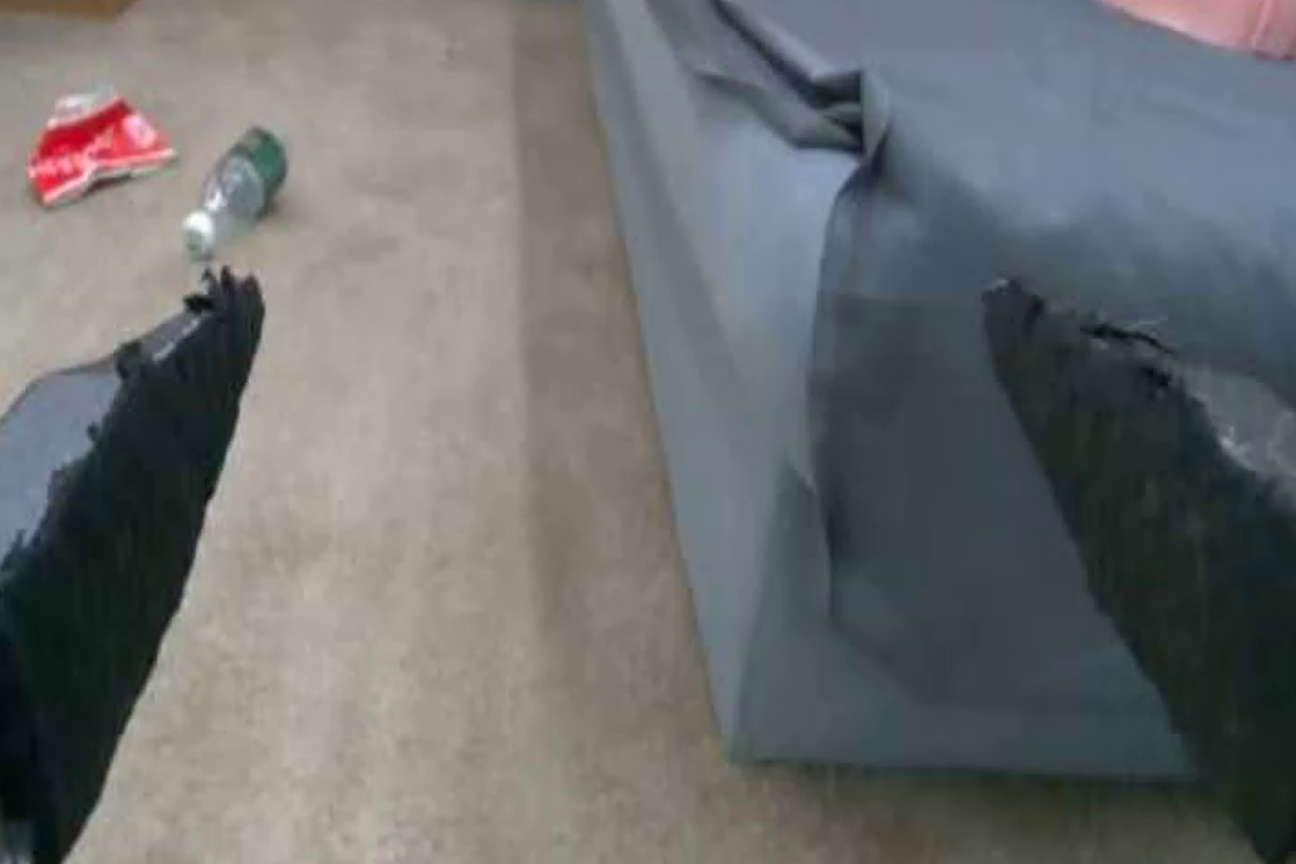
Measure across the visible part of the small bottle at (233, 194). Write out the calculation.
True span ≈ 14.7 cm
Edges: (187, 247), (281, 142)
Apparent span = √((281 − 187)² + (247 − 142)²) = 141 px
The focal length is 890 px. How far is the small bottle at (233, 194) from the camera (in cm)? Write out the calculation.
Distance from the camera = focal length × true span ÷ apparent span = 890 × 14.7 ÷ 141 = 92.8 cm
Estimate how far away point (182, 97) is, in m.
1.27
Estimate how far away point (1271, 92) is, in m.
0.52
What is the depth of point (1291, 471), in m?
0.08
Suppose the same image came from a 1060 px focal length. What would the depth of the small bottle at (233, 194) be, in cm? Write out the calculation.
Distance from the camera = focal length × true span ÷ apparent span = 1060 × 14.7 ÷ 141 = 110.5 cm
